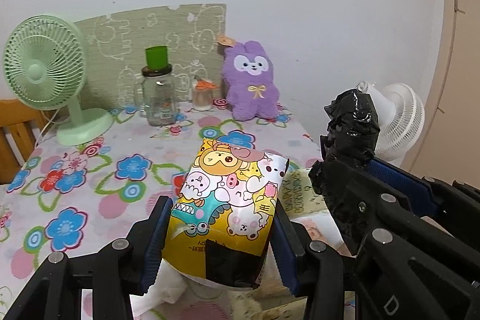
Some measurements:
Q1. What's the grasp width for the yellow cartoon-printed box seen at [224, 210] in cm? Leave out the unit.
A1. 4.7

Q2. What is the depth value of the purple plush bunny seen at [248, 69] in cm? Leave out the unit.
A2. 53.5

Q3. How far is the green desk fan seen at [44, 56] to the yellow cartoon-printed box seen at [224, 210] in cm? Leave out the unit.
A3. 44.2

